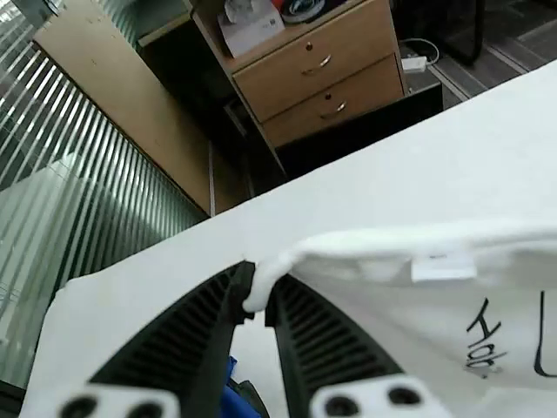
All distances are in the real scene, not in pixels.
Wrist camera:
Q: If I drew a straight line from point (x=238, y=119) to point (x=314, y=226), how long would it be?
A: 168 centimetres.
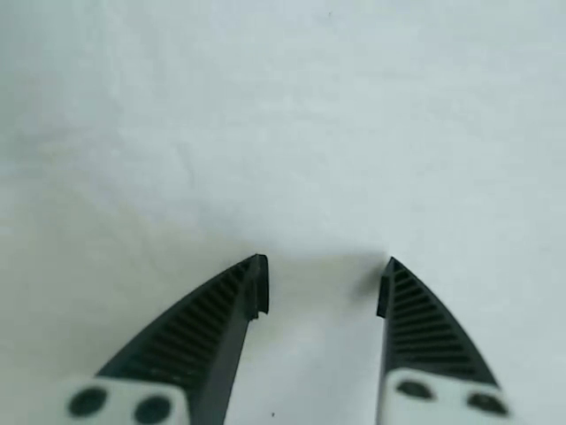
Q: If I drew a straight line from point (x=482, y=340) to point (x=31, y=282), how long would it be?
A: 14 centimetres.
